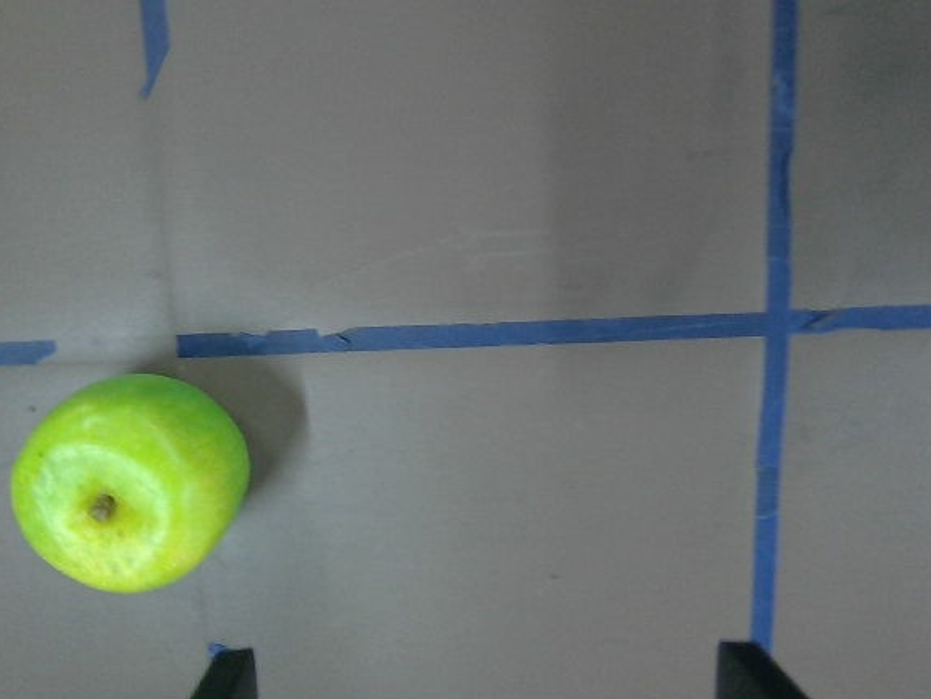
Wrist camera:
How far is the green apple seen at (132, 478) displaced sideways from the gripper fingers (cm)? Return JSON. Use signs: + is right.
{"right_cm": -11.6}
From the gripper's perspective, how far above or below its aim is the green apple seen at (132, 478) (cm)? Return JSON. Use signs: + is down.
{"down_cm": -1.4}
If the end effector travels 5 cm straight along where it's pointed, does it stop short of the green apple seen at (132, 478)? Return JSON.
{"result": true}
